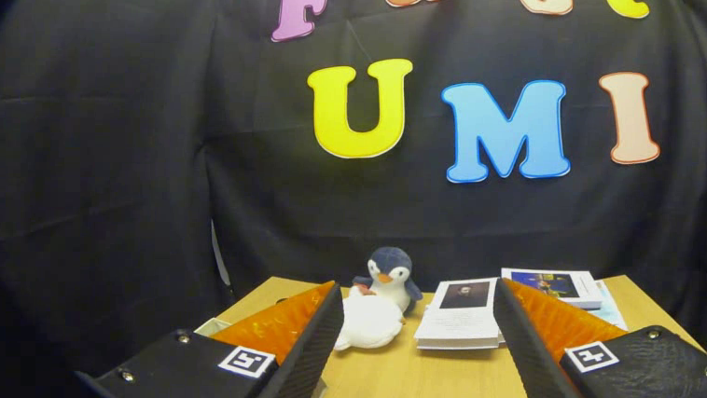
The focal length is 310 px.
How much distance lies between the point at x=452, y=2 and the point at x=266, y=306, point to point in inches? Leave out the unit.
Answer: 45.9
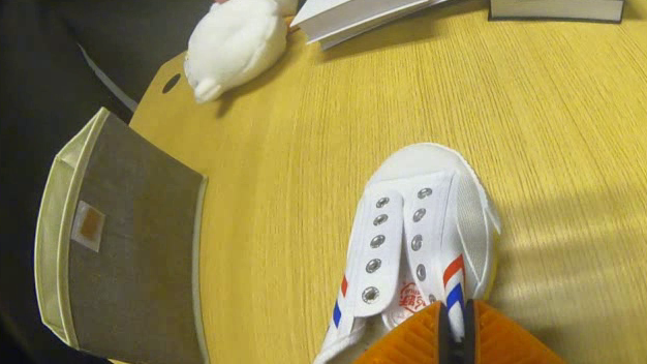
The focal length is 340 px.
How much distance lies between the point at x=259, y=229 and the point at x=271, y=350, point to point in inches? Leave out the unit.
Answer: 5.4
